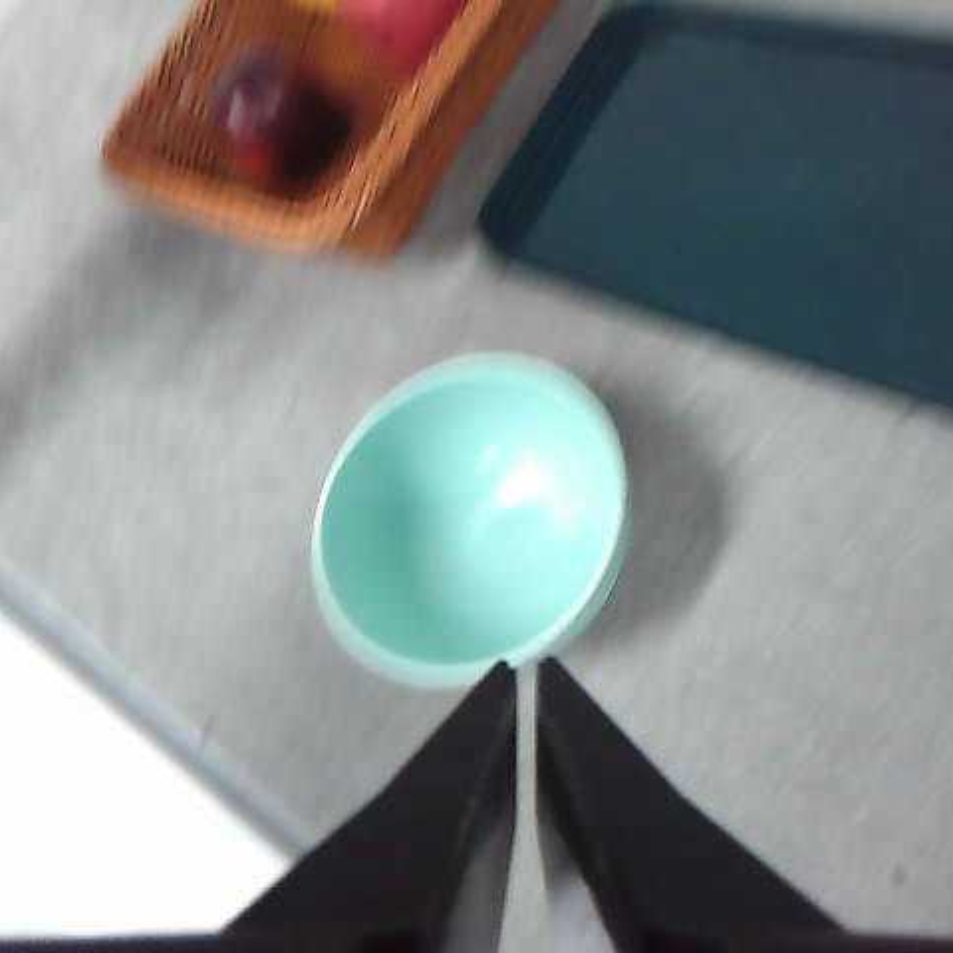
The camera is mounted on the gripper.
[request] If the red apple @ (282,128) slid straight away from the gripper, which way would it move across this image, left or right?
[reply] left
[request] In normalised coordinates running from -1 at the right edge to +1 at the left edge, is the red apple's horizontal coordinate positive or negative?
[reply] positive
